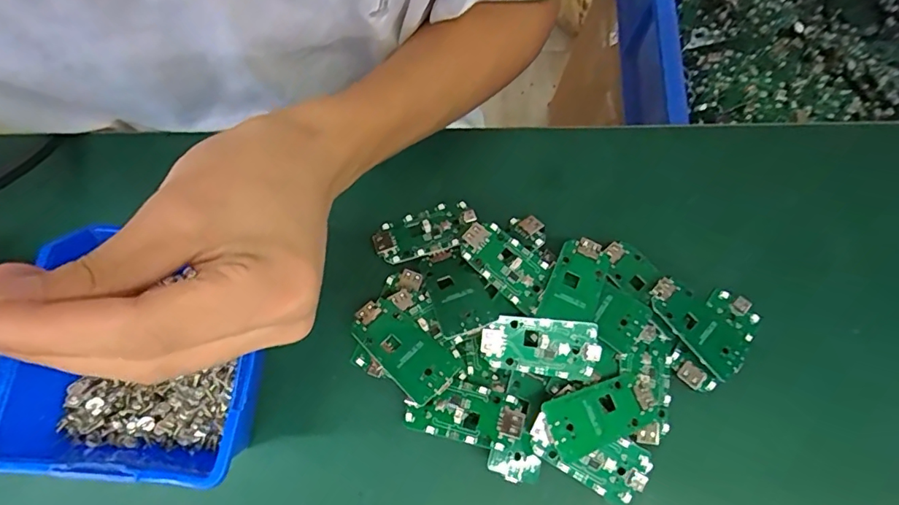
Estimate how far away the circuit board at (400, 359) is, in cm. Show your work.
Edges: (358, 310), (444, 389)
Actual span ≈ 6.4 cm
Span in pixels = √((444 - 358)² + (389 - 310)²) = 117 px
Focal length ≈ 510 px
Distance = focal length × actual span / span in pixels = 510 × 6.4 / 117 = 27.9 cm
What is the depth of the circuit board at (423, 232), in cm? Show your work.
Edges: (374, 250), (476, 215)
Actual span ≈ 6.7 cm
Span in pixels = √((476 - 374)² + (250 - 215)²) = 108 px
Distance = focal length × actual span / span in pixels = 510 × 6.7 / 108 = 31.6 cm
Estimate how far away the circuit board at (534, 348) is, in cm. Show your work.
Edges: (480, 342), (602, 353)
Actual span ≈ 6.7 cm
Span in pixels = √((602 - 480)² + (353 - 342)²) = 122 px
Distance = focal length × actual span / span in pixels = 510 × 6.7 / 122 = 28.0 cm
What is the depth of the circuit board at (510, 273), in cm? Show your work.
Edges: (467, 227), (542, 292)
Actual span ≈ 5.8 cm
Span in pixels = √((542 - 467)² + (292 - 227)²) = 99 px
Distance = focal length × actual span / span in pixels = 510 × 5.8 / 99 = 29.9 cm
